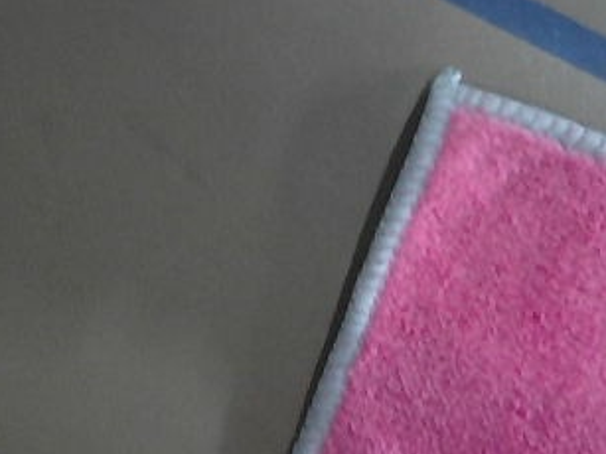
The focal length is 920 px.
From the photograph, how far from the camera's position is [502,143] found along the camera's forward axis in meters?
0.22

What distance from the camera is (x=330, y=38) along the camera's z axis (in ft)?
0.70

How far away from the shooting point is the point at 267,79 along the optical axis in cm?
21.2

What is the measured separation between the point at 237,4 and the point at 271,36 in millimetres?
11

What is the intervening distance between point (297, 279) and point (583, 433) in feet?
0.25

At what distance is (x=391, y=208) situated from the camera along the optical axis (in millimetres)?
215

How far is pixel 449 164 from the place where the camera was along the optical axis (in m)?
0.21

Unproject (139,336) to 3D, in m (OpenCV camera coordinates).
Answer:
(-0.037, 0.024, 0.211)

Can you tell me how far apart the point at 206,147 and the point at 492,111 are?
6.8cm

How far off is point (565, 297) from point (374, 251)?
0.155ft

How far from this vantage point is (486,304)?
0.22m

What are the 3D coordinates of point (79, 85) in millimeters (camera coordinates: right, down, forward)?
(-50, -32, 207)

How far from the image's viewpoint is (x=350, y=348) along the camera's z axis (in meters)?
0.21

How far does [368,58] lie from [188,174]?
50 mm

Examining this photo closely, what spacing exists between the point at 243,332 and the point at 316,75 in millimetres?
62

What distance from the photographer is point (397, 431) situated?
0.711 ft

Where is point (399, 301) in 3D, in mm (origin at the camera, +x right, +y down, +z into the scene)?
(23, 17, 215)

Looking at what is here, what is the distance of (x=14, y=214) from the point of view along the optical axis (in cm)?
20.7
